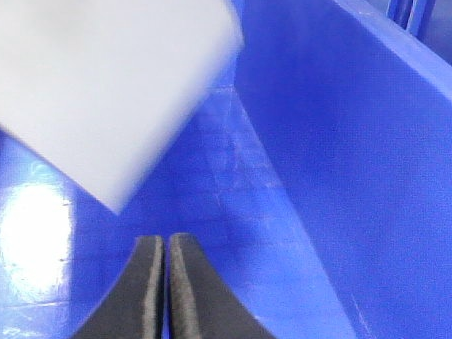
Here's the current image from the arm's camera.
By my estimate, the blue bin is 34.2 cm from the camera.
To reach the blue bin, the hand has to go right.
